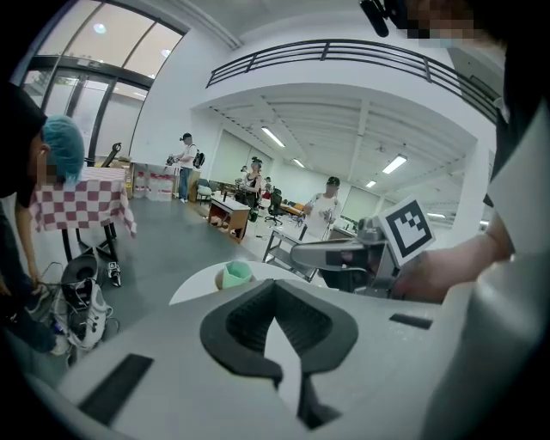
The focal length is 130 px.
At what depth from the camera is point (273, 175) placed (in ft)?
18.489

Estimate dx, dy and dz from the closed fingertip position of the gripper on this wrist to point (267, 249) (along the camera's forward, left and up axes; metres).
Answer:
(1.539, 0.082, -0.357)

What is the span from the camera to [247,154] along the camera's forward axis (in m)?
4.918

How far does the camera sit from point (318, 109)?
6.189ft

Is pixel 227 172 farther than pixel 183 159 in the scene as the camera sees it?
Yes

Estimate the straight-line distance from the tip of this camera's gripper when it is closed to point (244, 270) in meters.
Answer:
0.231

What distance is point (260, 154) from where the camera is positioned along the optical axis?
538.6 centimetres

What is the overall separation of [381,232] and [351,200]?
5390mm

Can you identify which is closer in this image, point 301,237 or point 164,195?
point 301,237

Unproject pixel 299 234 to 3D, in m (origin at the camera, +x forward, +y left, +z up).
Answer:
(1.661, -0.341, -0.210)

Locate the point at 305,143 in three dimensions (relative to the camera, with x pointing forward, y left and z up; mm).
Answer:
(3736, -1024, 2370)

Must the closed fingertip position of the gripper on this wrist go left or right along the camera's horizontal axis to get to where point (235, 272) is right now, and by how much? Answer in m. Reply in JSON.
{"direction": "left", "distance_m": 0.105}

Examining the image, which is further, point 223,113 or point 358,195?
point 358,195

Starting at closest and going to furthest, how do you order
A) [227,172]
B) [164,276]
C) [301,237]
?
1. [164,276]
2. [301,237]
3. [227,172]

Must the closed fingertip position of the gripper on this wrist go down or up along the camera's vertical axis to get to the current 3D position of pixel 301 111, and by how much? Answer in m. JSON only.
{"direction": "up", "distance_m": 2.194}

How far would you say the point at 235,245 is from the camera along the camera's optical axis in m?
1.849

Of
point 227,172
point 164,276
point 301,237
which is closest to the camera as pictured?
point 164,276

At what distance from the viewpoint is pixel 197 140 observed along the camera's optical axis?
2.973 metres

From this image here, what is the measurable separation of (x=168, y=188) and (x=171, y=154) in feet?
3.369

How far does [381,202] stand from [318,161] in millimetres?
2973

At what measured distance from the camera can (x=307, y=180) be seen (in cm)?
507.4

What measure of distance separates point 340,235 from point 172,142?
502.1cm

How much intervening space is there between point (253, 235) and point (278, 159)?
13.418 ft

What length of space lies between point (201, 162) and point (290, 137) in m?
2.673

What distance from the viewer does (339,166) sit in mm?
4435

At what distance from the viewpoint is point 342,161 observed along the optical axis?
12.856 ft

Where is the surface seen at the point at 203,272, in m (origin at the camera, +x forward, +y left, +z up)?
(0.348, 0.212, -0.166)
